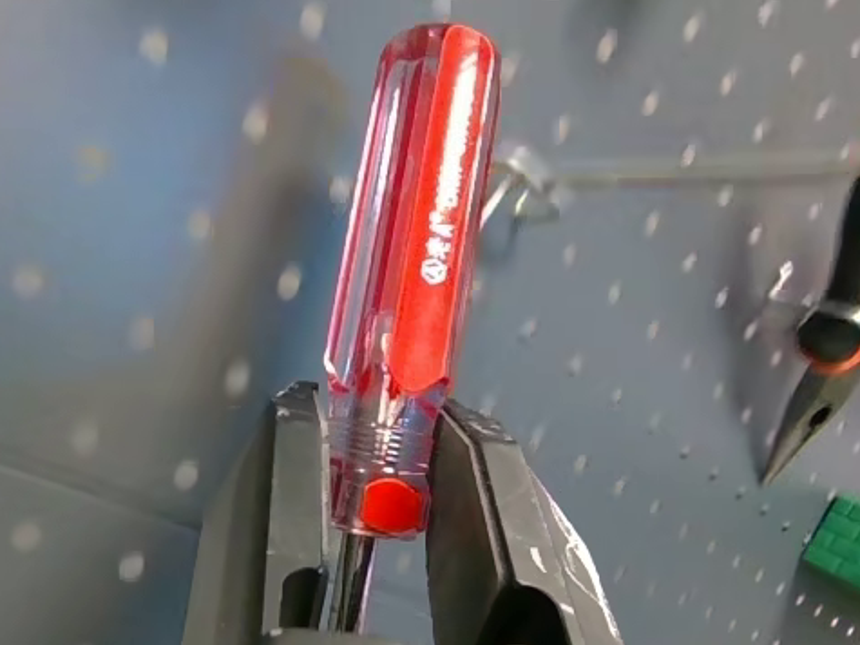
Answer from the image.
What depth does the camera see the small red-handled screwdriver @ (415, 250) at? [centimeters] 16.8 cm
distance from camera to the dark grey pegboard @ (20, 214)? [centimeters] 14.4 cm
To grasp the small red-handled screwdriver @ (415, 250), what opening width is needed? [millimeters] 32 mm
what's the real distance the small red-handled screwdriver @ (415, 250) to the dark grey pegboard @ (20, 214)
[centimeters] 8.6 cm
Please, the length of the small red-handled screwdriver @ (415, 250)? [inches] 4.2 in
